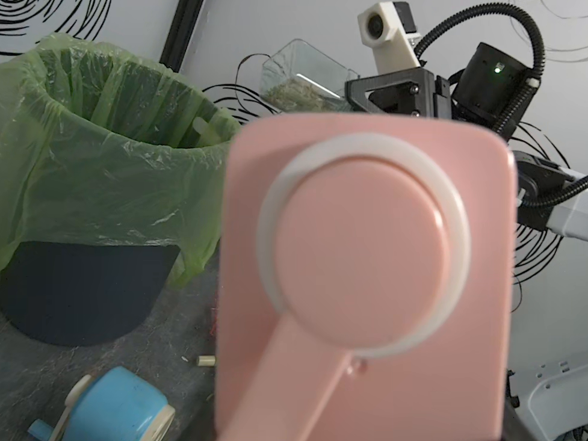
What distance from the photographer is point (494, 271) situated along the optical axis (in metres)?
0.069

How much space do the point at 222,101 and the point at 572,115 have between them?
65.7 centimetres

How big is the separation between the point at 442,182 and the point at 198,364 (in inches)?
19.51

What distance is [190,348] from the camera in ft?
1.757

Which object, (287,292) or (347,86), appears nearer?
(287,292)

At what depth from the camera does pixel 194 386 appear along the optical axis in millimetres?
498

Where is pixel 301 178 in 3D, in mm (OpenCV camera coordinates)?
(2, -7, 68)

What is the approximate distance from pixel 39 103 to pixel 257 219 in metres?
0.338

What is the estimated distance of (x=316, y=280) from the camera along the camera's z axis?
0.224 feet

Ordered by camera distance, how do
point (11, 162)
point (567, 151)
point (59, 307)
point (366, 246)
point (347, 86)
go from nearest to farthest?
point (366, 246) < point (347, 86) < point (11, 162) < point (59, 307) < point (567, 151)

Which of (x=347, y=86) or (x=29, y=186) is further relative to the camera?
(x=29, y=186)

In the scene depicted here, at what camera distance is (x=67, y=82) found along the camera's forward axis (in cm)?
42.9

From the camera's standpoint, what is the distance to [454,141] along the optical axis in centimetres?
6.8

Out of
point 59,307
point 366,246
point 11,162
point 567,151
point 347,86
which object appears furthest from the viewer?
point 567,151

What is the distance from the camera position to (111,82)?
0.475 m

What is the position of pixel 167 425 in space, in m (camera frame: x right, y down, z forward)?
(-0.103, 0.161, 0.380)

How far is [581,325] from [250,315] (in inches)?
32.71

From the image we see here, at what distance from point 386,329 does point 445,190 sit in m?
0.024

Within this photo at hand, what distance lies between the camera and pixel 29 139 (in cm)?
34.5

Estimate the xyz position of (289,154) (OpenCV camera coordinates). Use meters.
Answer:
(0.000, -0.011, 0.073)

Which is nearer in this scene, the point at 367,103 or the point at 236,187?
the point at 236,187

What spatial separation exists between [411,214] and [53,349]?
0.497 metres

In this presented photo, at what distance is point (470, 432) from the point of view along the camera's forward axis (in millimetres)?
74
